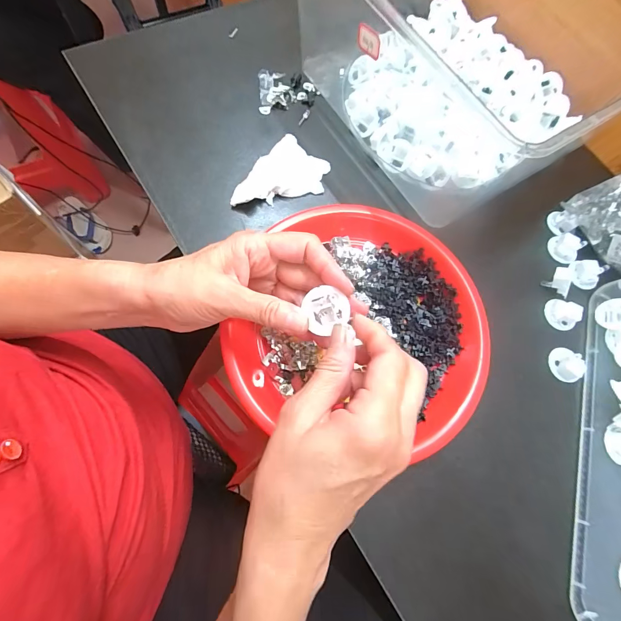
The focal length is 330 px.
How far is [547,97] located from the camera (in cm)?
39.4

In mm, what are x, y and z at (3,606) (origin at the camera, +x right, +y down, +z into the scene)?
(-153, 148, 166)

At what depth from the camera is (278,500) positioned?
0.16 m

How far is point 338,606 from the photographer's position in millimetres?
285

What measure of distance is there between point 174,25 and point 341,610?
2.119 ft

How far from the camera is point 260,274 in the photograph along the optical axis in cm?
23.6

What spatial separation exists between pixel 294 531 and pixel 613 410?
1.049ft

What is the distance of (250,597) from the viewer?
16.0 centimetres

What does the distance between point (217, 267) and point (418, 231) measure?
0.692ft

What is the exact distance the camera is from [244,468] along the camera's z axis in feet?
1.93

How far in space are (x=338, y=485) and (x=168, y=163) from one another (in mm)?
340

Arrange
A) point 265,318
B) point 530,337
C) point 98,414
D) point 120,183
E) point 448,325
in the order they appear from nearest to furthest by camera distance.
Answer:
1. point 265,318
2. point 98,414
3. point 448,325
4. point 530,337
5. point 120,183

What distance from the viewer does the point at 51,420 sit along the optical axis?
0.792 ft

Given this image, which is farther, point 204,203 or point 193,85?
point 193,85

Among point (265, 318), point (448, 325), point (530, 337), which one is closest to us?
point (265, 318)

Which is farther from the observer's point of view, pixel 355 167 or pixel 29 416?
pixel 355 167

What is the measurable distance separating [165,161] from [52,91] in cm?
68.4

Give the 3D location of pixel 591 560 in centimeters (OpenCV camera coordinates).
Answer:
(23.0, 20.5, 27.2)

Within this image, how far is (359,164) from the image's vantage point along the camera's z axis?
0.38 m

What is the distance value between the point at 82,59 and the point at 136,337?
32.8 centimetres

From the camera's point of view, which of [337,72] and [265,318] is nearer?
[265,318]

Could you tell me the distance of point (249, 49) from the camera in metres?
0.41

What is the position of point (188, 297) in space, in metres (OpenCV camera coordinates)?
(-0.076, -0.008, 0.207)
